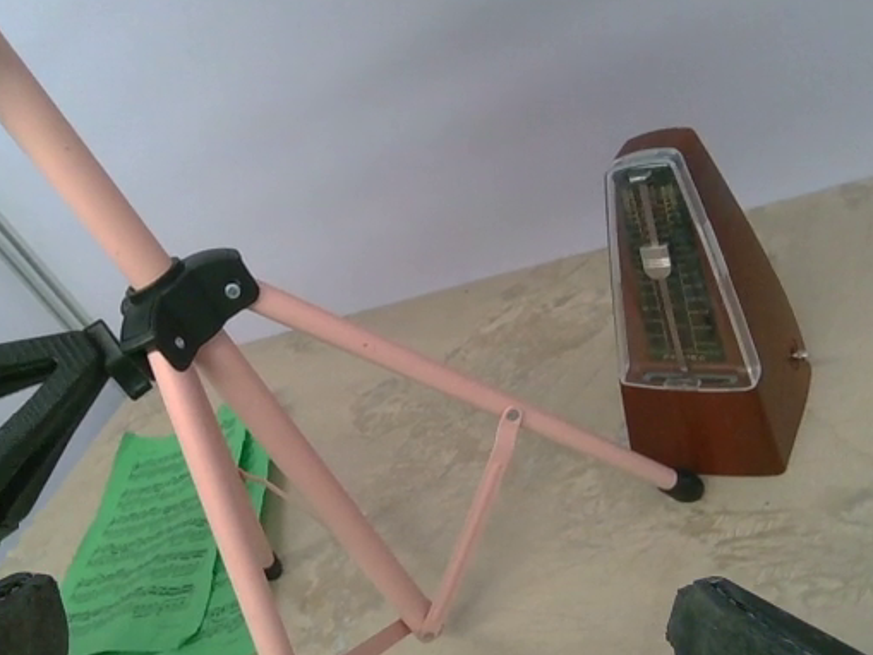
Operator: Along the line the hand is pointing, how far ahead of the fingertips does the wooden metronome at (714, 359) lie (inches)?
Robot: approx. 11.0 in
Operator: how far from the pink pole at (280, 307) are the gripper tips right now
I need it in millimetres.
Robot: approx. 194 mm
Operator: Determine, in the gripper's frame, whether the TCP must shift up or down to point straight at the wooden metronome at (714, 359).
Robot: down
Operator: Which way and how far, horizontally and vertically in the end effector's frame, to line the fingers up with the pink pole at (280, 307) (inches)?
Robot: 1.4 in to the left and 0.9 in down
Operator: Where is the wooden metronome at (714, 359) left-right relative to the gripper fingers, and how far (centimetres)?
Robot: 19.6 cm to the right
